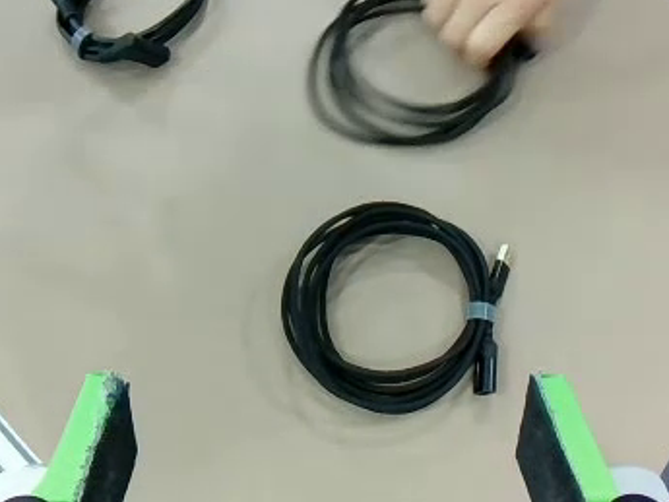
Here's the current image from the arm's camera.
Figure out whether the spot at pixel 303,51 or the spot at pixel 375,423 is nearer the camera.
the spot at pixel 375,423
Find the distance between the spot at pixel 443,28 and the spot at pixel 303,51.
4.6 in
Give me the difference in range between the spot at pixel 171,295 and the spot at pixel 631,452, the first being farther.
3.0 in
Tell me the distance from the camera to the spot at pixel 538,128.
19.6 in
